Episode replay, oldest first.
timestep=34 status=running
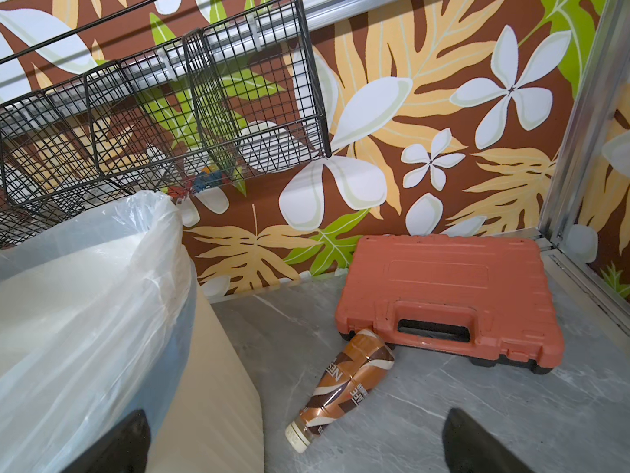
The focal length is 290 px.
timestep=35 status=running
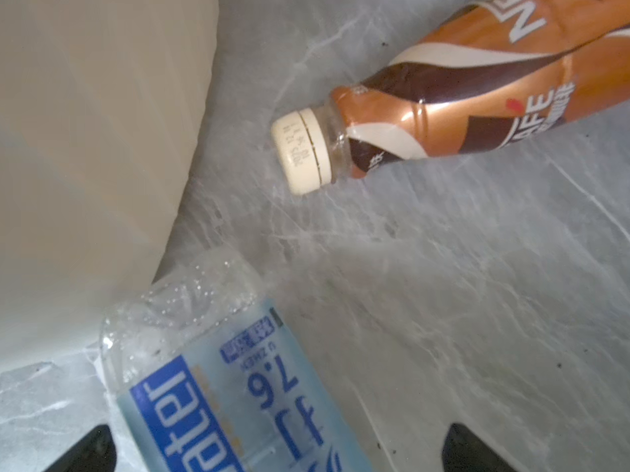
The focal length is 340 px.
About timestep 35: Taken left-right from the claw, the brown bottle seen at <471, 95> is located 2.9 in to the right.
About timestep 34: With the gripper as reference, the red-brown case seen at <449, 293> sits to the right.
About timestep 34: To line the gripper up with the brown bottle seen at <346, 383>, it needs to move 2.7 in to the right.
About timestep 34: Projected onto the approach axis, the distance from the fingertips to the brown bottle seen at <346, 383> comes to 7.6 in.
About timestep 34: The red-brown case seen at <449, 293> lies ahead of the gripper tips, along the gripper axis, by 10.8 in.
